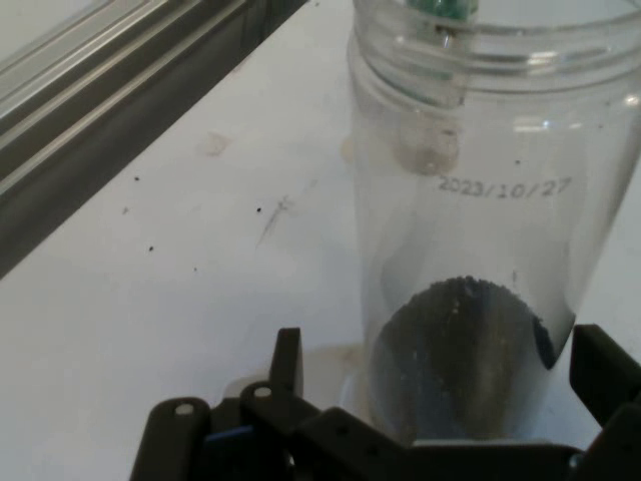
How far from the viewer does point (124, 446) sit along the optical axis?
25.1 centimetres

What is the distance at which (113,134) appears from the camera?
56.7 cm

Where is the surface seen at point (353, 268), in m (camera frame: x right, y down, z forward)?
(0.016, 0.013, 0.303)

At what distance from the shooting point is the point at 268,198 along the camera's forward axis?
13.55 inches

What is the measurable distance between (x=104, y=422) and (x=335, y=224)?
0.15 m

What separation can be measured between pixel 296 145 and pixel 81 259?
0.14 m

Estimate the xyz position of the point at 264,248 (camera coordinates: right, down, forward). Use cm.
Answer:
(-2.9, 0.3, 31.9)

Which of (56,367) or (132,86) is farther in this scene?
(132,86)

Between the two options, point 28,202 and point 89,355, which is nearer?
point 89,355

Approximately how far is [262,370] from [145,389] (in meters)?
0.05

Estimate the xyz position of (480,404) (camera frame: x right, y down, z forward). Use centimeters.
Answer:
(5.0, 5.1, 19.2)

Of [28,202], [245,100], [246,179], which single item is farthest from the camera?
[28,202]

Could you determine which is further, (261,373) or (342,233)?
(342,233)

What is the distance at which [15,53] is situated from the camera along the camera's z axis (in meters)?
0.50

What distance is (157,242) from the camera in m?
0.33

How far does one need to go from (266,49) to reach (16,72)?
0.648ft

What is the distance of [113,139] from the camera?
0.57 m

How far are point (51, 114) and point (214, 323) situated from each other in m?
0.28

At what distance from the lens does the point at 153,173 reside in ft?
1.21

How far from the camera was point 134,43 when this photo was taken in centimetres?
52.9

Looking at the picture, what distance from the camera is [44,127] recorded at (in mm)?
471

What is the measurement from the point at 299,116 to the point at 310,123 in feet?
0.04

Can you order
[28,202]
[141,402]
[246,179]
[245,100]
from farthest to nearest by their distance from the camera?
[28,202]
[245,100]
[246,179]
[141,402]
